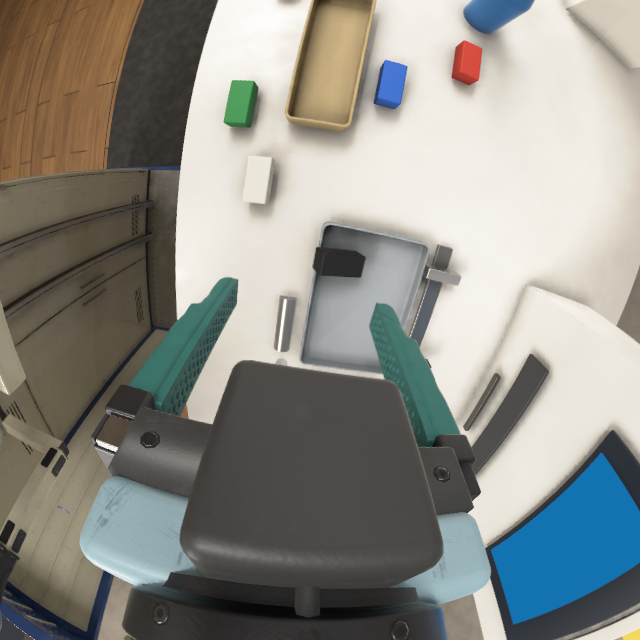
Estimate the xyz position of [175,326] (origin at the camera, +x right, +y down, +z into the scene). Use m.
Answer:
(-0.058, 0.003, 0.106)

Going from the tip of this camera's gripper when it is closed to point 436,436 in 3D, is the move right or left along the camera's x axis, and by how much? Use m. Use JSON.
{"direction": "right", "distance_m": 0.046}

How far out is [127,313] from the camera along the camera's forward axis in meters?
0.981

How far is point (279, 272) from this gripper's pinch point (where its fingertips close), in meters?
0.246

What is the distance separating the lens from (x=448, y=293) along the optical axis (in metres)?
0.419

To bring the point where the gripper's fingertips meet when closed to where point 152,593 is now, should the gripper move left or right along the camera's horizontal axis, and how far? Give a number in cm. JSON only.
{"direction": "left", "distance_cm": 1.6}

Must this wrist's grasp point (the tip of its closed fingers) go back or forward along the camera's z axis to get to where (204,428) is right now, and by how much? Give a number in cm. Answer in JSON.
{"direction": "back", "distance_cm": 11.0}

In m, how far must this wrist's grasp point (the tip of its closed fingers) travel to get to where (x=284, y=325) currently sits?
0.262

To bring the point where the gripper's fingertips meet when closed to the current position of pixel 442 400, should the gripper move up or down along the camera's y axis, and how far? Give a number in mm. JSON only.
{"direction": "down", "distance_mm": 40}

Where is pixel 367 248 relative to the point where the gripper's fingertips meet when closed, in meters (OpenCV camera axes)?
(0.074, -0.088, 0.217)

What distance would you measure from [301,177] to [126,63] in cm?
148.6

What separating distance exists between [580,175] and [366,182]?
16.06 inches

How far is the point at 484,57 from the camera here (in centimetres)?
24.5

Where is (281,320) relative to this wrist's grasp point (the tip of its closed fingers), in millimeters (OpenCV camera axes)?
(-49, 11, 255)

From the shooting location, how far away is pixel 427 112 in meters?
0.298

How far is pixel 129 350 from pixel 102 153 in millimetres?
1021

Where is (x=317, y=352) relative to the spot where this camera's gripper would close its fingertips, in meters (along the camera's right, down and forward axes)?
(0.004, 0.062, 0.292)

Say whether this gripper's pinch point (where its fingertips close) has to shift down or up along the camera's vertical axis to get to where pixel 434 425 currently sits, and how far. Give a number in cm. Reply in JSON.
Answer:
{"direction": "down", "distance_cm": 4.5}

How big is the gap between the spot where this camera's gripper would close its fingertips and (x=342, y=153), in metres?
0.263

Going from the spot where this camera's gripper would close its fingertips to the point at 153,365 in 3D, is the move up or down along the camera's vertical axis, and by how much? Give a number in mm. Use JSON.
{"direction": "down", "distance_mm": 25}
